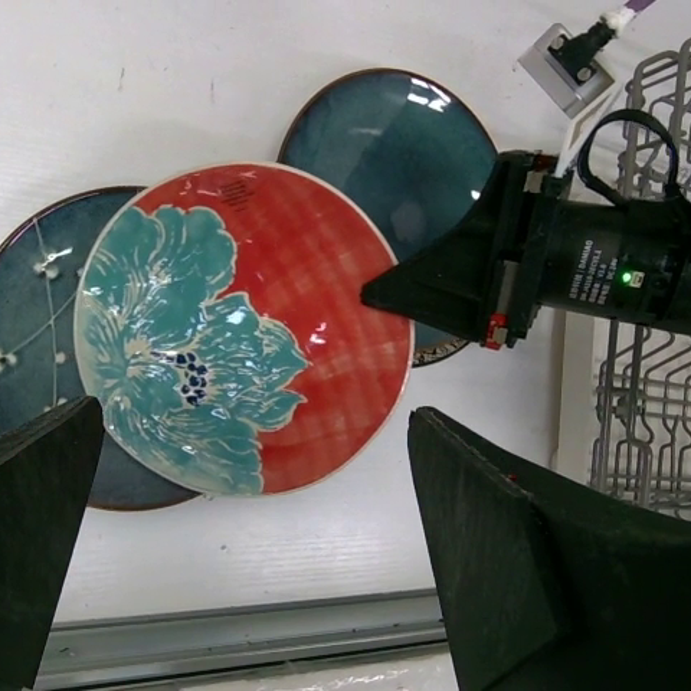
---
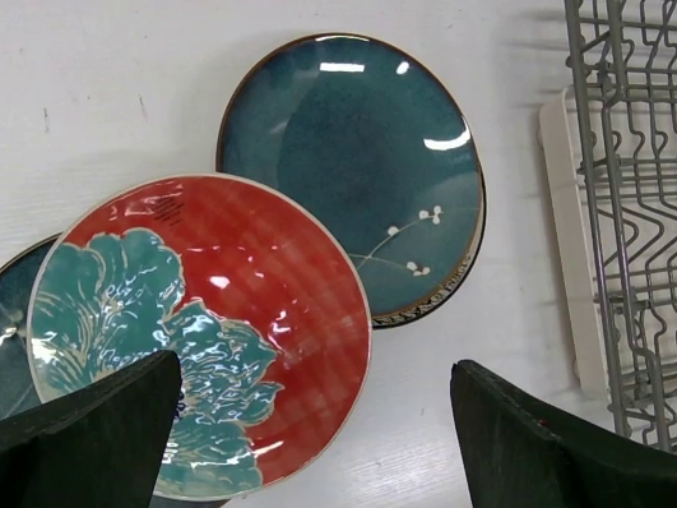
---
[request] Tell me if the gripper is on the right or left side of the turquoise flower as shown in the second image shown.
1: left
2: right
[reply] 2
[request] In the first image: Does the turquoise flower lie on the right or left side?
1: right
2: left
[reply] 2
